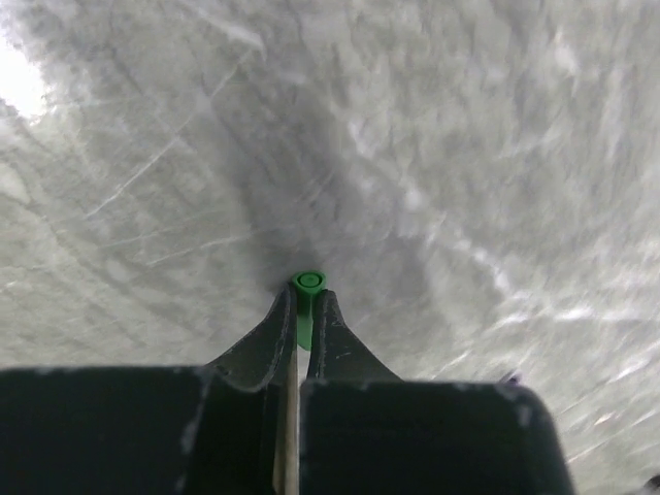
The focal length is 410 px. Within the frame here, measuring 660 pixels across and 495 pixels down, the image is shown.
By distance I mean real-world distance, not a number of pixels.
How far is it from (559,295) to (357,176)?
137 mm

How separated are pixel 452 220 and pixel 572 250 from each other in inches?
2.90

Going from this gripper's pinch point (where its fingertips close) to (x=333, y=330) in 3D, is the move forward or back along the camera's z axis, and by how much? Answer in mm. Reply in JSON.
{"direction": "back", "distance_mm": 48}

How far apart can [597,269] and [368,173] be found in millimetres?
143

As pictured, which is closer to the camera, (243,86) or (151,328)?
(243,86)

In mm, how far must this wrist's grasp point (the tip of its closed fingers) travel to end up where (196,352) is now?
51

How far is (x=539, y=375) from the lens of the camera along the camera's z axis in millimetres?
244

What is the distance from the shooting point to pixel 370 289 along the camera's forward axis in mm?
164

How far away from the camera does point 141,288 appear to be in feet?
0.44

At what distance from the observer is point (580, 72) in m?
0.14

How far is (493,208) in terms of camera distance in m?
0.16

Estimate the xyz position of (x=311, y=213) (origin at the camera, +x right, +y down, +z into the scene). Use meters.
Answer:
(-0.006, -0.012, 0.136)

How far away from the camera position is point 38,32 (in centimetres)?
9.0

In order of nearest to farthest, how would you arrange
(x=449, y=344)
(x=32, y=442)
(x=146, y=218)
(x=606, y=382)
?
1. (x=32, y=442)
2. (x=146, y=218)
3. (x=449, y=344)
4. (x=606, y=382)

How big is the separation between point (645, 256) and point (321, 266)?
0.17 meters

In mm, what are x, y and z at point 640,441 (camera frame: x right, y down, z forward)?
(285, 175, 365)

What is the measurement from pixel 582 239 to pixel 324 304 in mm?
135

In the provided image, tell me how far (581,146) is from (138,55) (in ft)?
0.51

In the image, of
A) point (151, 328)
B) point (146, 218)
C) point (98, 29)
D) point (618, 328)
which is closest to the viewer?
point (98, 29)

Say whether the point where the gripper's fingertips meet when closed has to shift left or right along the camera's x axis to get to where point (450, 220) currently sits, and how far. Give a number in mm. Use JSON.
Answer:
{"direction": "right", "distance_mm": 53}

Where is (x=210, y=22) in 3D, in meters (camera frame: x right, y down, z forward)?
(-0.029, -0.056, 0.098)

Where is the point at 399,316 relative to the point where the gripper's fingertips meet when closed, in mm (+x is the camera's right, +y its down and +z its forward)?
(37, 11, 28)

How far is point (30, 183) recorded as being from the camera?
10.7 cm

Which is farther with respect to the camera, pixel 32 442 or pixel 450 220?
pixel 450 220

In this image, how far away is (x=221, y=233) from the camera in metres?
0.13

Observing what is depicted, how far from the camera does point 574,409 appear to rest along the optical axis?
28.7 centimetres

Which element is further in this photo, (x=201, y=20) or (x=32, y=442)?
(x=201, y=20)
